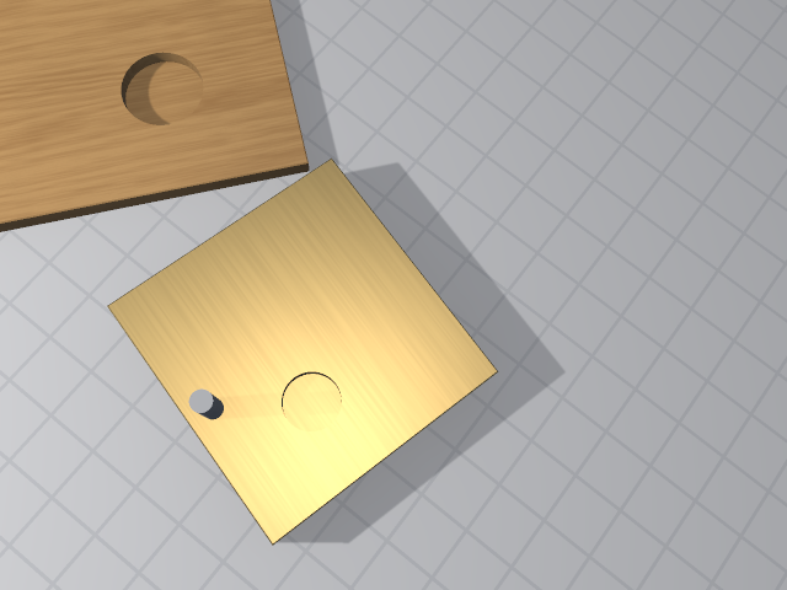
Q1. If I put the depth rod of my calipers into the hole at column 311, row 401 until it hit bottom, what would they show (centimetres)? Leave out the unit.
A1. 0.5

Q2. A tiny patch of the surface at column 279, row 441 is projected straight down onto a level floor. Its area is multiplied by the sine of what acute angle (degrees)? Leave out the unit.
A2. 90

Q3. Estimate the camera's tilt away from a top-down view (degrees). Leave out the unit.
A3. 15

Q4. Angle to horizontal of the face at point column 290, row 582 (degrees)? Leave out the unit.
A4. 0

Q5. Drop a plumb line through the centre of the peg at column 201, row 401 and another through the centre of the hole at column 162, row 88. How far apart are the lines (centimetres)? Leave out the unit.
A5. 13.1

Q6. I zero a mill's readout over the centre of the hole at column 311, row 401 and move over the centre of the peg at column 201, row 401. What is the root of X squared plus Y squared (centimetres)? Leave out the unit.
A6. 3.4

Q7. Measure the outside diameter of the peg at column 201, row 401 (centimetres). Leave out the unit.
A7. 0.8

